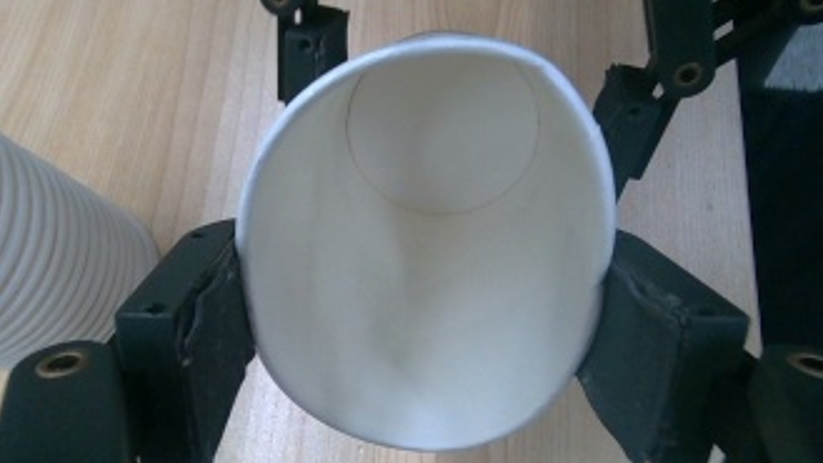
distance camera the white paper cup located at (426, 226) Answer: approx. 15.0 cm
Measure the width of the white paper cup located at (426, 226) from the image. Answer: approx. 6.2 cm
